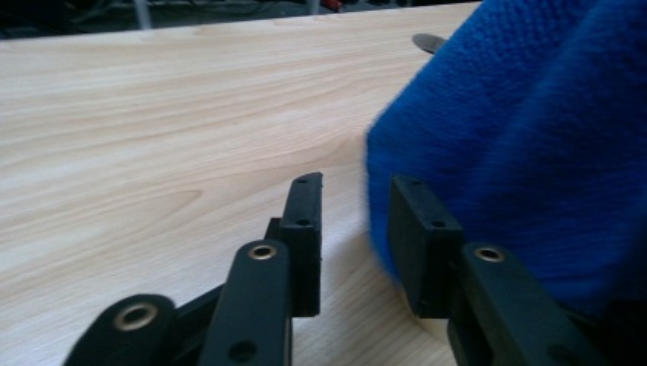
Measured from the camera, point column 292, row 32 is 302 mm away.
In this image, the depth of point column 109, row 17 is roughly 1474 mm.
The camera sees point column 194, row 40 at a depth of 264 mm.
